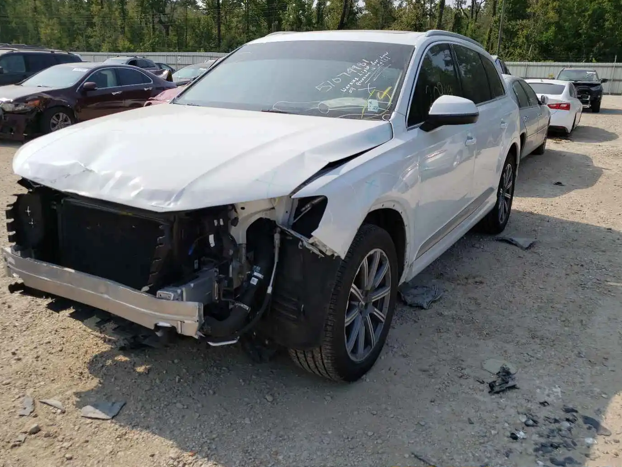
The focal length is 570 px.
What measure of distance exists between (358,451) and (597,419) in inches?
52.9

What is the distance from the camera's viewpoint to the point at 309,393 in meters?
3.19

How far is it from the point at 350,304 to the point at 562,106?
12.2 m

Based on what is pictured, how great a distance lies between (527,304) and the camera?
4.51m

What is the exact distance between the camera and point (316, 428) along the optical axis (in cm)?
290

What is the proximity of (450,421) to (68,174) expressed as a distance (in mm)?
2338

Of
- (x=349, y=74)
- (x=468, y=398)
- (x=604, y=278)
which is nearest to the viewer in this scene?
(x=468, y=398)

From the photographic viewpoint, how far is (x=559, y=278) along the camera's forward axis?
505 cm

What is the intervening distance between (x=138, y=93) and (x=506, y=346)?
10.7m

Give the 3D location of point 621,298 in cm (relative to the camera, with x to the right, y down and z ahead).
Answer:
(251, 53, 466)

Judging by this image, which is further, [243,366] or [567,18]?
[567,18]

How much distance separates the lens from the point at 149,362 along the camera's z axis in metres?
3.41

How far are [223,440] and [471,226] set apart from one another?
10.1ft

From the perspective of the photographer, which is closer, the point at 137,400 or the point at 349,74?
the point at 137,400

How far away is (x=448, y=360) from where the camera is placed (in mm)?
3622

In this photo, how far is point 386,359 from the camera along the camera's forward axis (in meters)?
3.61

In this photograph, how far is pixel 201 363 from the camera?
3.41m

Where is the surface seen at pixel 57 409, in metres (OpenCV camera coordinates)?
(-1.33, 0.92, 2.95)

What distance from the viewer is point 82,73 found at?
1141 centimetres

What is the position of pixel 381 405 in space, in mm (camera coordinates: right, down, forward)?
(388, 942, 3121)

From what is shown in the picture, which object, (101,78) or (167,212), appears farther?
(101,78)

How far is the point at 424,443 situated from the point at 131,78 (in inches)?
454

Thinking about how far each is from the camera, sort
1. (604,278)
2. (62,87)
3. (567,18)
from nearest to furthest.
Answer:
(604,278) < (62,87) < (567,18)
